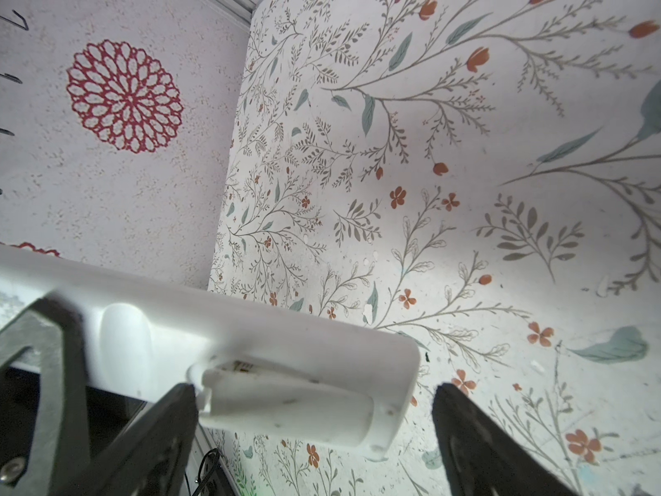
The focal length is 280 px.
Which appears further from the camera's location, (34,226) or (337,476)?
(34,226)

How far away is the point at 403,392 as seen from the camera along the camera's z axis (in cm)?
9.6

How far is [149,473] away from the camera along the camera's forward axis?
0.236 ft

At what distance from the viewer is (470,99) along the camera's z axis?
20.2 centimetres

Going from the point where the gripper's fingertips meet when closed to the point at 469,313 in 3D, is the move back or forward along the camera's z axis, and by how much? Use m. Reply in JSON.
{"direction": "forward", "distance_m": 0.095}

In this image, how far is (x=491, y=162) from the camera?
18.9 centimetres

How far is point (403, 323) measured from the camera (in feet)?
0.73

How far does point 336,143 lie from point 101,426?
282 millimetres

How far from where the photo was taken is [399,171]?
0.24 m

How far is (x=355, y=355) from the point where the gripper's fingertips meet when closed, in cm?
2.0

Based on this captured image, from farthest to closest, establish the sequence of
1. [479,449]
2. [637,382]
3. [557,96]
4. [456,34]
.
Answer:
[456,34]
[557,96]
[637,382]
[479,449]

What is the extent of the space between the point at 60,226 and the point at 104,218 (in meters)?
0.06

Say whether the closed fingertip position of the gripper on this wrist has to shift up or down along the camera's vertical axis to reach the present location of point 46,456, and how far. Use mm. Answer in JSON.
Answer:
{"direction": "down", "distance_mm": 24}

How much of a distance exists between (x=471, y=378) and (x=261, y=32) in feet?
1.85

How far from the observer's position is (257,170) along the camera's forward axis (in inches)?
16.95

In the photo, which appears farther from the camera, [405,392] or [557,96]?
[557,96]

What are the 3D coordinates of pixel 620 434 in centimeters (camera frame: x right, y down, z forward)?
(13.5, 8.1, 13.9)

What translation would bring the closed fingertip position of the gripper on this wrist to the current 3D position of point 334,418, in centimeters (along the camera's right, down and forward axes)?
(0.7, 0.7, 0.2)

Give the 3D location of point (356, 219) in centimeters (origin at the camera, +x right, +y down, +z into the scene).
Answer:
(2.4, -2.6, 27.0)

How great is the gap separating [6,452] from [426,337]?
223 mm

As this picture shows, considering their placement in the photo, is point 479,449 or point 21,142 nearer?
point 479,449

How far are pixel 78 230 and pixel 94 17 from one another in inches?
12.87

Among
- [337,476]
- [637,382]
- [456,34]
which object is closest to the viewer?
[637,382]

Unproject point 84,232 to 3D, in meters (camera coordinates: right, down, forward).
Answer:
(-0.421, -0.024, 0.450)

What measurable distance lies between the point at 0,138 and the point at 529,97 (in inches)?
24.89

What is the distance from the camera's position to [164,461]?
0.257ft

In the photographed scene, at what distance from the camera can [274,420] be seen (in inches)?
3.87
